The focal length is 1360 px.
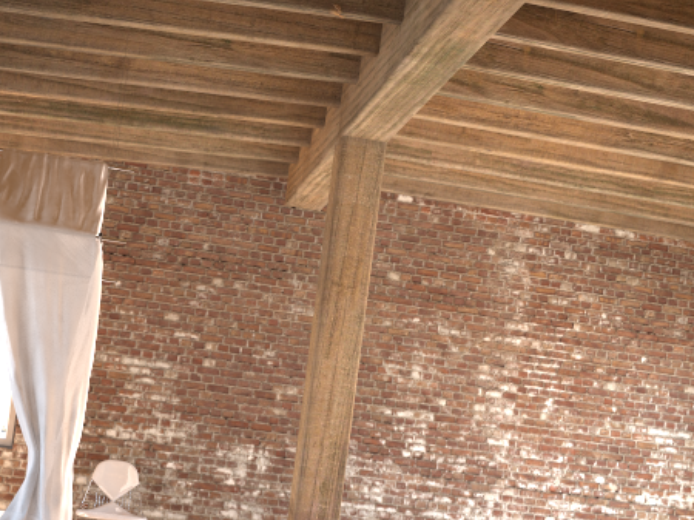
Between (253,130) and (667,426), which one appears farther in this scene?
(667,426)

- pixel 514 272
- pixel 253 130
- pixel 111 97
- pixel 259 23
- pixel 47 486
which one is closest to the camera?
pixel 47 486

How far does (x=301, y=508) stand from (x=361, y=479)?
2.79 metres

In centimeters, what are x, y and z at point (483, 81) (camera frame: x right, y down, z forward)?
(84, -110, 861)

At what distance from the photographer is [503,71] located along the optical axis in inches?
316

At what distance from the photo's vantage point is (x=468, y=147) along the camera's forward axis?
9.78m

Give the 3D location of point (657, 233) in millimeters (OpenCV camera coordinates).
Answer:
(2683, -219, 11871)

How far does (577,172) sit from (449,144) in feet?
4.31

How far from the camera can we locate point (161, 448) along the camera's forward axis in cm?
1086

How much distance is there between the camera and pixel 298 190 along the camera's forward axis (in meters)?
10.6

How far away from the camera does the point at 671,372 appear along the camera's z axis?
11.8 meters

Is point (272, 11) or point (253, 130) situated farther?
point (253, 130)

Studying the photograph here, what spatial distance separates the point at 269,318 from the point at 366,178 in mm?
2722

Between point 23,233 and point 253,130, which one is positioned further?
point 253,130

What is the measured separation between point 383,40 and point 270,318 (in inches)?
152

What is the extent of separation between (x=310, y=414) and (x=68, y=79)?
285cm

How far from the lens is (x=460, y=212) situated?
1162cm

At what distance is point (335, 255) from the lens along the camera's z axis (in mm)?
8648

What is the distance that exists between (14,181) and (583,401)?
18.4 ft

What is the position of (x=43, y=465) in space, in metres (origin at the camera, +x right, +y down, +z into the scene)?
(-1.64, 1.11, 7.30)

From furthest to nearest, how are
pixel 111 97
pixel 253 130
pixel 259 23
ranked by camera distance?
1. pixel 253 130
2. pixel 111 97
3. pixel 259 23

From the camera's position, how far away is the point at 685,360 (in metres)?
11.8

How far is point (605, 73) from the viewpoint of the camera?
814 cm
